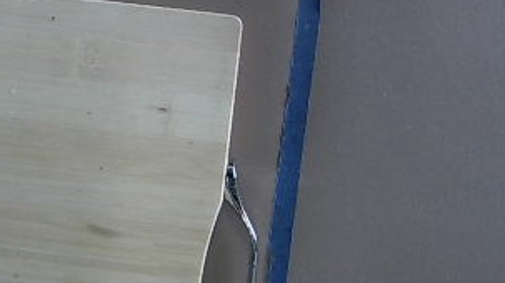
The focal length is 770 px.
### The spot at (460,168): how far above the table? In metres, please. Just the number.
0.000

